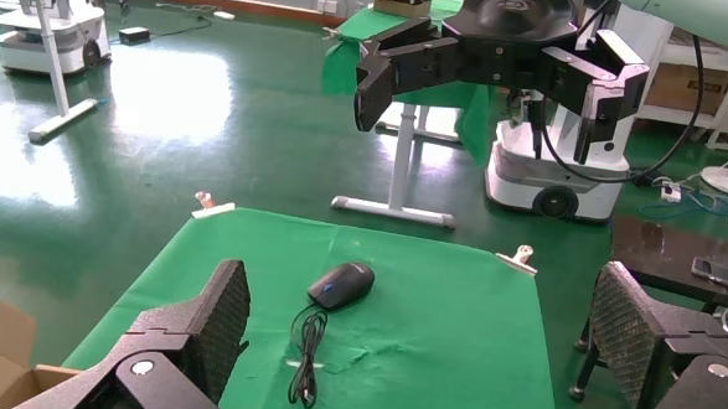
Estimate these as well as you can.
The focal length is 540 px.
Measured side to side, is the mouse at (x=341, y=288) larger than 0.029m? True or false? true
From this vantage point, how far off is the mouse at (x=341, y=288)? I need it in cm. 77.3cm
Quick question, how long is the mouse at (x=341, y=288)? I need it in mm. 100mm
